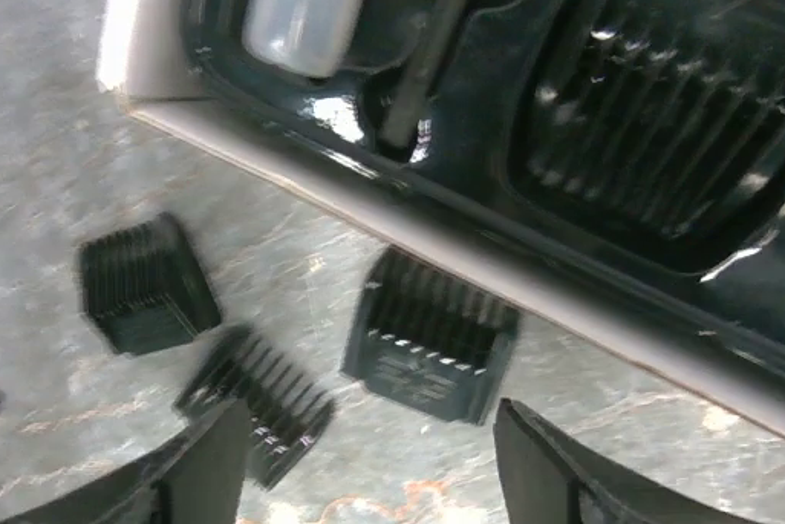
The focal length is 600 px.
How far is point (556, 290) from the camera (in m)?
0.119
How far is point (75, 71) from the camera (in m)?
0.196
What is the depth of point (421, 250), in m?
0.120
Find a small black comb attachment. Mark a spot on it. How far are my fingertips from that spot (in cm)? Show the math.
Where the fingertips would meet: at (372, 413), depth: about 14.9 cm
Small black comb attachment: at (293, 411), depth: about 21.3 cm
Ahead = object depth - fingertip depth = 21.3 - 14.9 = 6.4 cm
Right of the fingertips: about -2.9 cm
Down from the fingertips: about 0.8 cm
Total distance = sqrt(ahead^2 + right^2 + down^2) = sqrt(6.4^2 + (-2.9)^2 + 0.8^2) = 7.1 cm
